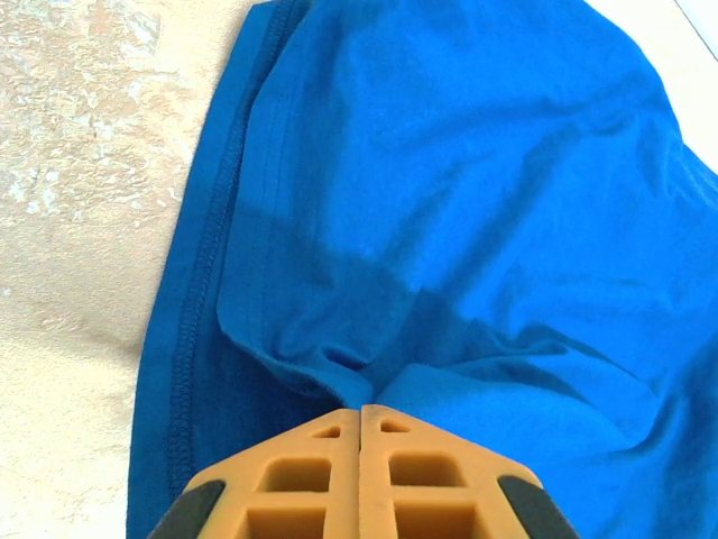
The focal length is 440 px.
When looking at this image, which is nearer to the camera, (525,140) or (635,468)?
(525,140)

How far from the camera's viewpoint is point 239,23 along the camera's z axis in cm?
19.3

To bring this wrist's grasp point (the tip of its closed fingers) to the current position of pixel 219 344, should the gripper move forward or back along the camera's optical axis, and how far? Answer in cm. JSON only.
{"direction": "forward", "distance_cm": 8.1}

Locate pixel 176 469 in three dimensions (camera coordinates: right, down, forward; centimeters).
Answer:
(-6.6, 7.5, 16.0)

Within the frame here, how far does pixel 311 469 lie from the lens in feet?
0.238

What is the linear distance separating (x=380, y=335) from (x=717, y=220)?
333 millimetres

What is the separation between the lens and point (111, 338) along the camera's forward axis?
0.157 meters

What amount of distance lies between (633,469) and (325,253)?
0.943 ft

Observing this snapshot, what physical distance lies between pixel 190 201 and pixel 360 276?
3.29 inches

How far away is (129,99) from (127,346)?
3.70 inches

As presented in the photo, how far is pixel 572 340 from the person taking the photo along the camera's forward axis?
0.287 meters

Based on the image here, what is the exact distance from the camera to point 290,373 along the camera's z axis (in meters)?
0.171

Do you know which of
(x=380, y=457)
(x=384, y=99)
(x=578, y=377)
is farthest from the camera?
(x=578, y=377)

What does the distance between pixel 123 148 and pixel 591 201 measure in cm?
28.8

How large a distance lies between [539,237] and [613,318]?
9.5 cm

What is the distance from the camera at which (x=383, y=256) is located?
21.8cm

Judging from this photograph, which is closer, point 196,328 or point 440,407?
point 196,328

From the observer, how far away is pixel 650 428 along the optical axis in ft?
1.073

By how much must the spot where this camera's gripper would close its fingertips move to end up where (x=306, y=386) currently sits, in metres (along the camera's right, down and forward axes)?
(-0.020, 0.014, 0.083)

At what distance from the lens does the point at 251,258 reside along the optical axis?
0.610ft

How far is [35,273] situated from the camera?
0.147 meters

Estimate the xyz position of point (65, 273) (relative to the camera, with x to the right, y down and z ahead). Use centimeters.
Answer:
(-10.1, 0.2, 15.2)

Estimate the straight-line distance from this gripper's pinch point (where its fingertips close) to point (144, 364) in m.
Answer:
0.103

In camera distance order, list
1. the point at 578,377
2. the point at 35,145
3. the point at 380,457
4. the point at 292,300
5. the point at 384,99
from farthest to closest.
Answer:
the point at 578,377 → the point at 384,99 → the point at 292,300 → the point at 35,145 → the point at 380,457

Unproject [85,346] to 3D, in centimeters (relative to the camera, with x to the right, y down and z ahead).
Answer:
(-9.5, 2.8, 15.3)

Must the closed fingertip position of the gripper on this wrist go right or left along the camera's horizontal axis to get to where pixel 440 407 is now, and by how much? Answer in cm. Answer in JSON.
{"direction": "right", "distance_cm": 3.7}

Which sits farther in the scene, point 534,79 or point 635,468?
point 635,468
